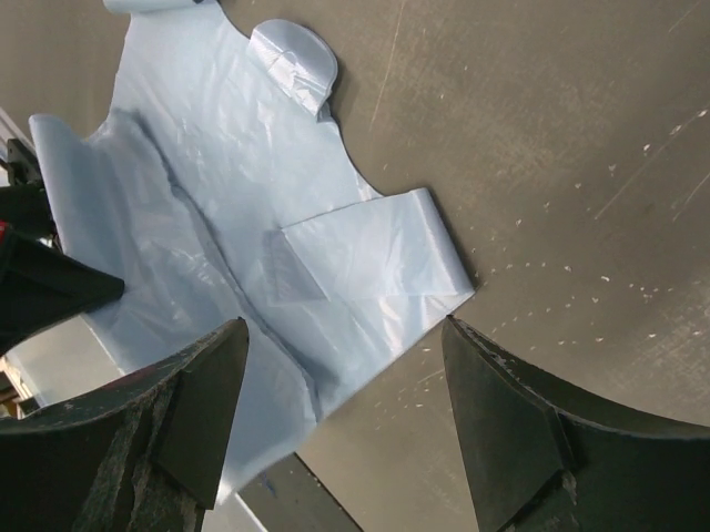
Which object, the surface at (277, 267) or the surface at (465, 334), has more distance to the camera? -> surface at (277, 267)
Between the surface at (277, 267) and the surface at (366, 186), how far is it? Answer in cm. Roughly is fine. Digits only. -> 10
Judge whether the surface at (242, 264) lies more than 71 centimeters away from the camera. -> no
